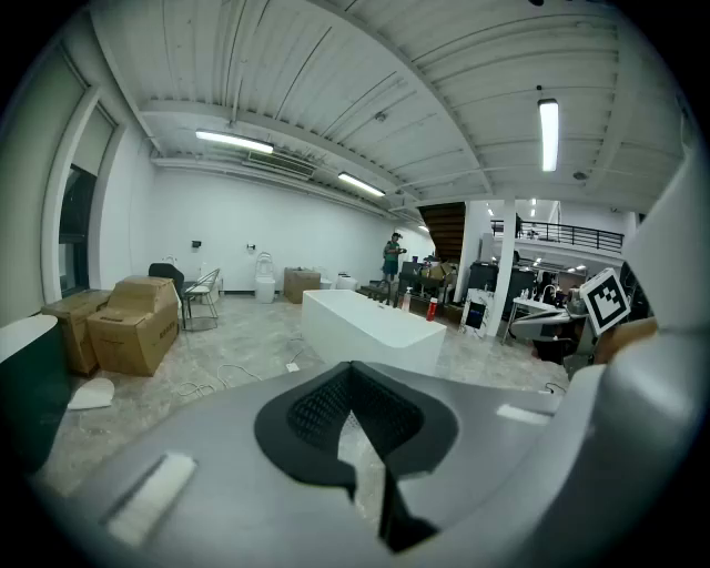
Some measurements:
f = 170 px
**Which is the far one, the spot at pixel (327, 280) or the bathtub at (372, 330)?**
The spot at pixel (327, 280)

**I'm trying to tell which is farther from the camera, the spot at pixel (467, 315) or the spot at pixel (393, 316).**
The spot at pixel (467, 315)

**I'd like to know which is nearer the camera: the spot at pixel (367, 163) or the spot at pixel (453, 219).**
The spot at pixel (367, 163)

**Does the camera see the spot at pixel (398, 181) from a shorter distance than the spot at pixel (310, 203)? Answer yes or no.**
Yes

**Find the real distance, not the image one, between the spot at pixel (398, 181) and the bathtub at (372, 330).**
3.32 m

